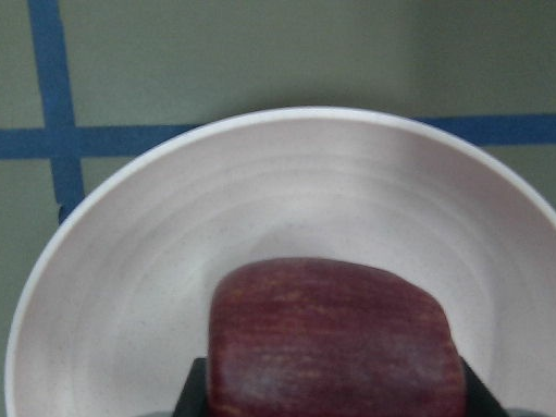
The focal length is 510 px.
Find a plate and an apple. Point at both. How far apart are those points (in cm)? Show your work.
Plate: at (375, 189), depth ≈ 16.2 cm
Apple: at (337, 394), depth ≈ 11.7 cm
Difference in the image plane ≈ 5.5 cm
Depth difference = 16.2 - 11.7 = 4.5 cm
Total distance = sqrt(difference in the image plane^2 + depth difference^2) = sqrt(5.5^2 + 4.5^2) = 7.1 cm
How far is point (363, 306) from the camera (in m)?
0.128
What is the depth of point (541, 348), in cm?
17.5
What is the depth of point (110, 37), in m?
0.158
